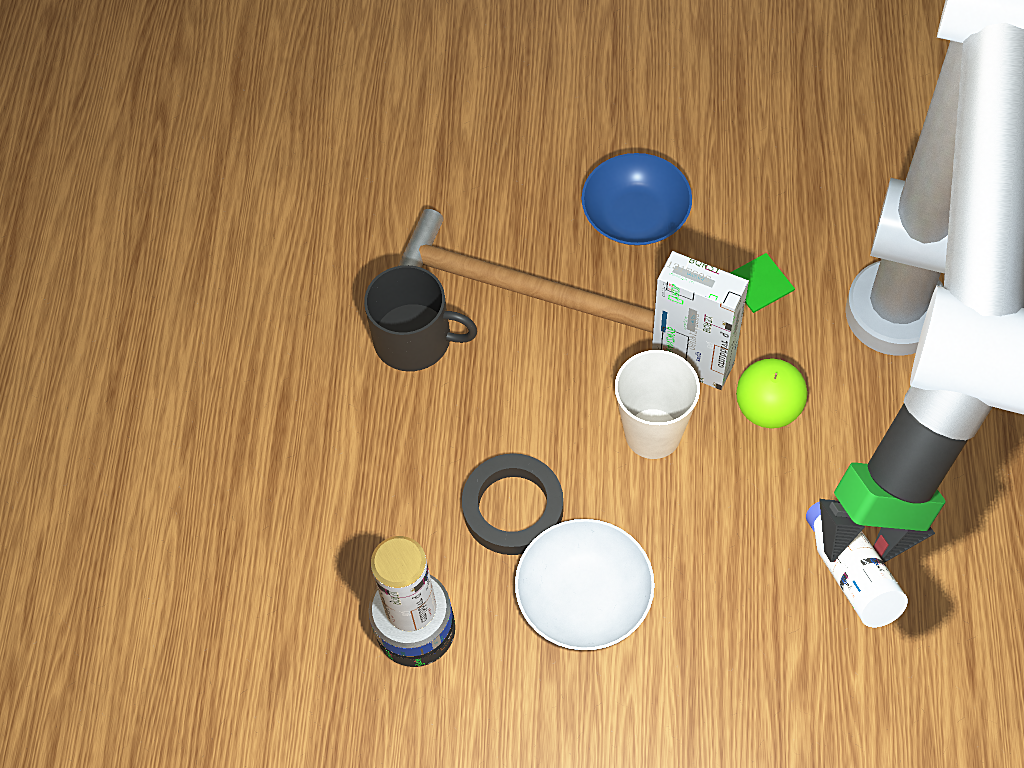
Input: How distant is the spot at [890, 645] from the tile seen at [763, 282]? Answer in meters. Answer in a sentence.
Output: The vector from the tile seen at [763, 282] to the spot at [890, 645] has a length of 0.46 metres.
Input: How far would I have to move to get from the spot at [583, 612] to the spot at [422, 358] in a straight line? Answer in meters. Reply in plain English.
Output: Straight-line distance, the spot at [583, 612] to the spot at [422, 358]: 0.35 metres.
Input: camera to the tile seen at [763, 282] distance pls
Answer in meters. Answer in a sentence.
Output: The scene depth at the tile seen at [763, 282] is 1.90 metres.
